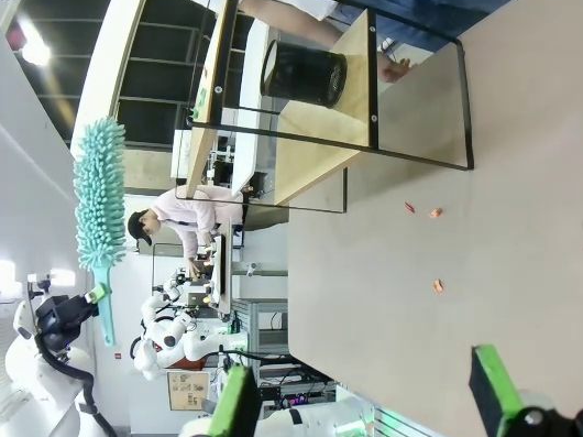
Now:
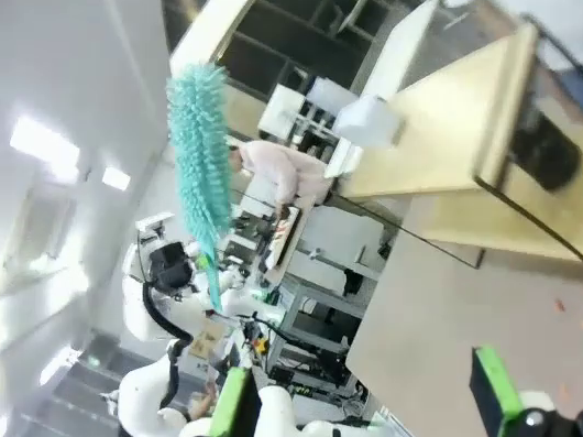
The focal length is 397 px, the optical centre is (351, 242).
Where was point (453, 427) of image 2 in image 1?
[374, 366]
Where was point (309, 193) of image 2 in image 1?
[226, 217]
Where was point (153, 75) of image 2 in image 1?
[57, 167]
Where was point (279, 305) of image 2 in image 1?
[242, 331]
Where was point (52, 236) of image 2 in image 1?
hidden
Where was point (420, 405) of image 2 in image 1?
[346, 359]
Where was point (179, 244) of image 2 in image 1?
[81, 294]
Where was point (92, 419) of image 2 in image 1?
out of view
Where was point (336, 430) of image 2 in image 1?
[294, 415]
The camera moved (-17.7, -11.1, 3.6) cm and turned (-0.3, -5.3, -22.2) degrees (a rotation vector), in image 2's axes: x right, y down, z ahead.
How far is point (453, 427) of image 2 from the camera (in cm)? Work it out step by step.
Same point in image 1: (374, 366)
Lens distortion: too large to triangulate
Estimated depth ≈ 68.5 cm
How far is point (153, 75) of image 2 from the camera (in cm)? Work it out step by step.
Same point in image 1: (57, 167)
Lens distortion: too large to triangulate
Estimated depth ≈ 338.8 cm
